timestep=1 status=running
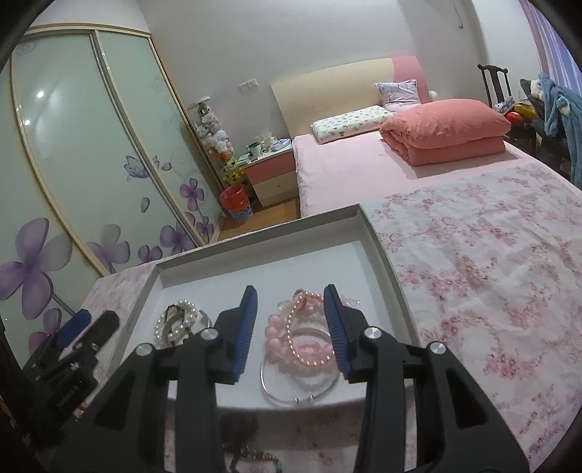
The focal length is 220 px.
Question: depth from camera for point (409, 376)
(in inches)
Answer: approx. 2.5 inches

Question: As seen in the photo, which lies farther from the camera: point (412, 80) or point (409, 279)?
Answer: point (412, 80)

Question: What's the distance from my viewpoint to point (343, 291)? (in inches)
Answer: approx. 8.3 inches

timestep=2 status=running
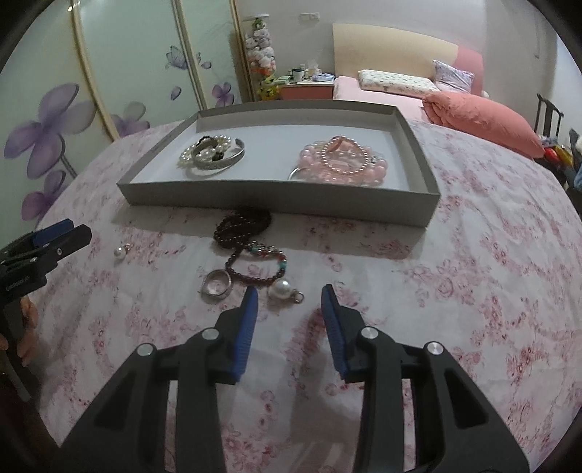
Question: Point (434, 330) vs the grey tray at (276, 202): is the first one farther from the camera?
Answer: no

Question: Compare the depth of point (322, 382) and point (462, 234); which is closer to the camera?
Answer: point (322, 382)

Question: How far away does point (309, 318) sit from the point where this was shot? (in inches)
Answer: approx. 5.0 inches

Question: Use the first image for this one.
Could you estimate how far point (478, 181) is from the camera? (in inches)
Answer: approx. 10.0 inches

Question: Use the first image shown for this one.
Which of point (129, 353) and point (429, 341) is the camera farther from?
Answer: point (129, 353)

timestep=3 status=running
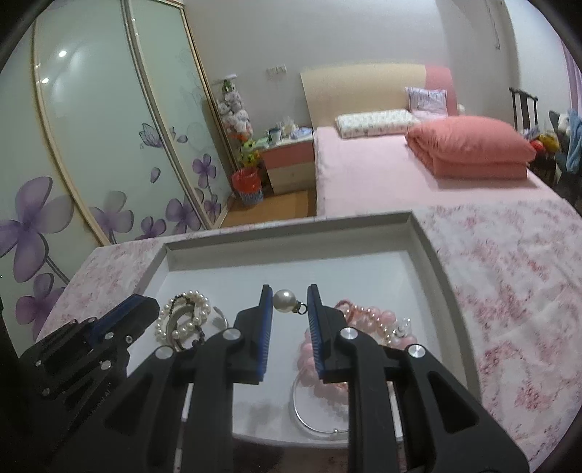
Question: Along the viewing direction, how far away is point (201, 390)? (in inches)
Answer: approx. 2.0 inches

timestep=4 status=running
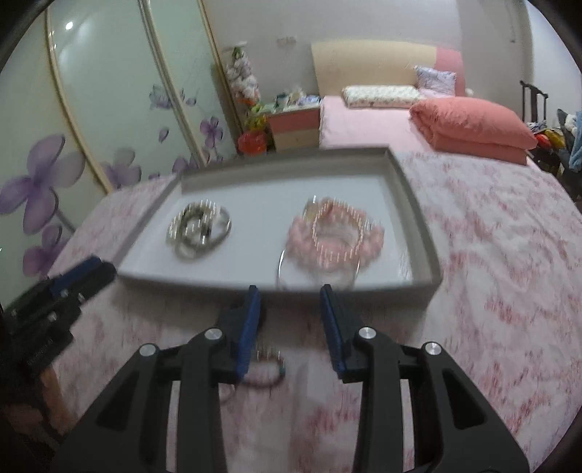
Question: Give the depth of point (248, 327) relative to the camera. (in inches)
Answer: approx. 3.4 inches

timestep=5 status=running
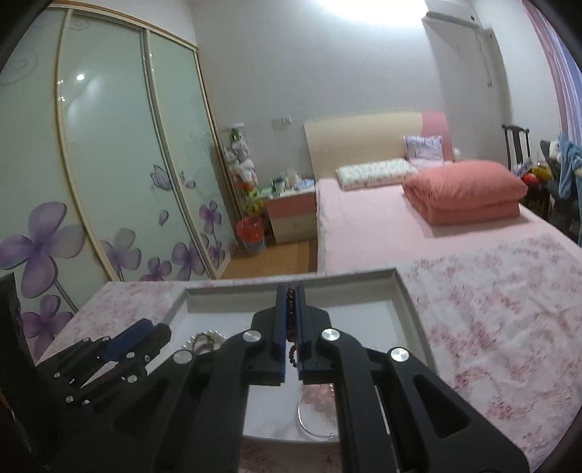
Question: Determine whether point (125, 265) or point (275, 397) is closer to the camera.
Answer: point (275, 397)

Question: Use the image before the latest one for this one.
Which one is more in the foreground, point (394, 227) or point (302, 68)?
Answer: point (394, 227)

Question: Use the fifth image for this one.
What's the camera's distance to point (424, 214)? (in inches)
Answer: approx. 41.9 inches

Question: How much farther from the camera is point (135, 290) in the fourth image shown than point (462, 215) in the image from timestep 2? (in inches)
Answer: 2.1 inches

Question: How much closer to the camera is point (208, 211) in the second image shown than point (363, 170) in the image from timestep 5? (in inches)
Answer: 61.8 inches

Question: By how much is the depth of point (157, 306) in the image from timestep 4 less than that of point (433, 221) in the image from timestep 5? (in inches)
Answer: 30.6 inches

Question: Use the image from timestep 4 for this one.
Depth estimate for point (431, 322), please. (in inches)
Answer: approx. 5.2 inches

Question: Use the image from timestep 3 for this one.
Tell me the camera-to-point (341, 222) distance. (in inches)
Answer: approx. 9.4 inches

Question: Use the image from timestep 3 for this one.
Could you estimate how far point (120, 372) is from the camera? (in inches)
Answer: approx. 2.8 inches

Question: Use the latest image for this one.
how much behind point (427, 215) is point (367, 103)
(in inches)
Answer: approx. 29.4 inches

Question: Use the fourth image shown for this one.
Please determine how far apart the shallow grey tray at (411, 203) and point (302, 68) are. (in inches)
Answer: approx. 83.0 inches

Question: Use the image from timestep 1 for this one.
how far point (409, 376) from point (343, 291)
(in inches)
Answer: approx. 5.8 inches

